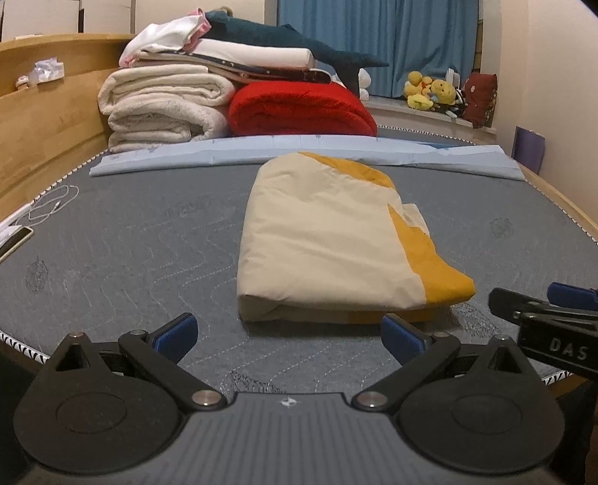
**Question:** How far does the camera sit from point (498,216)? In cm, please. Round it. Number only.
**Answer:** 68

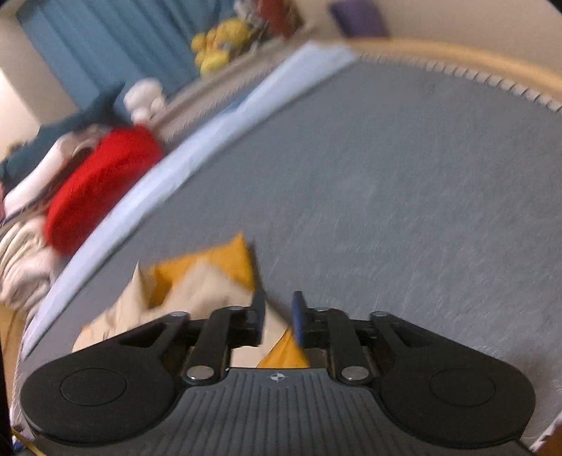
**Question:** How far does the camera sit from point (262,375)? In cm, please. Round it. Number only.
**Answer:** 6

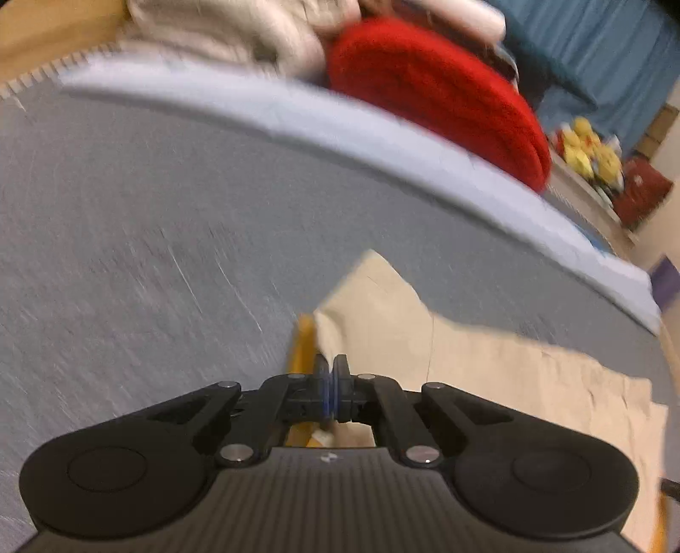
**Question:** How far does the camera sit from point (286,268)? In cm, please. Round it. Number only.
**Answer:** 29

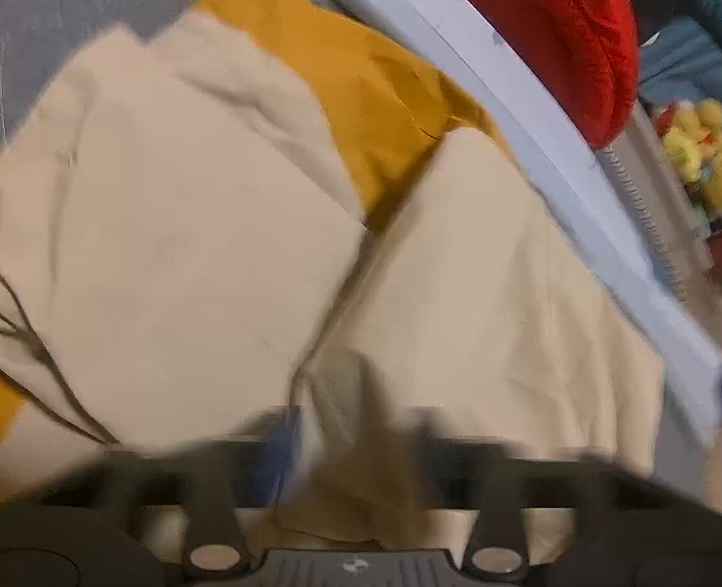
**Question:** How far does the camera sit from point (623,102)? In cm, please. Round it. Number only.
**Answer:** 57

